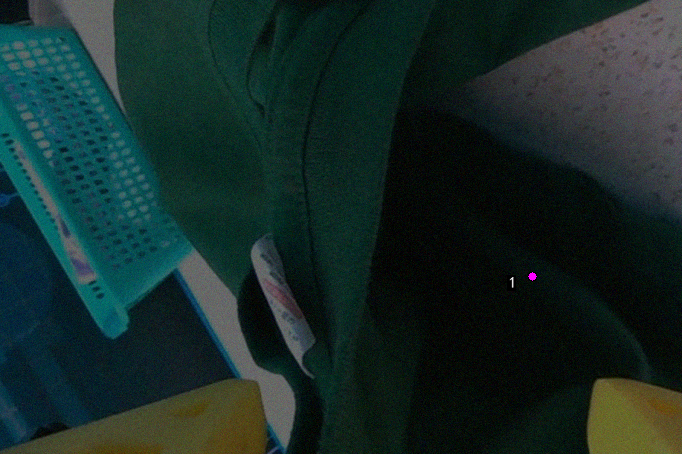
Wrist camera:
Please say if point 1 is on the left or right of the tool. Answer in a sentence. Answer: With the gripper as reference, point 1 sits to the right.
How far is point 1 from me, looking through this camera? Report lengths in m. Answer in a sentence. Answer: Point 1 lies at roughly 0.213 metres from the camera.
